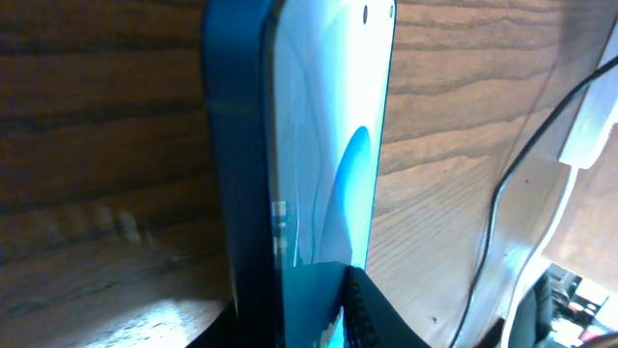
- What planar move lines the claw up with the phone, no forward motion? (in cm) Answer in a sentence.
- To line the gripper up with the phone, it should move 0.2 cm to the left and 6.7 cm up.
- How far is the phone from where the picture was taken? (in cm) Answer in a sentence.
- The estimated depth of the phone from the camera is 5.9 cm.
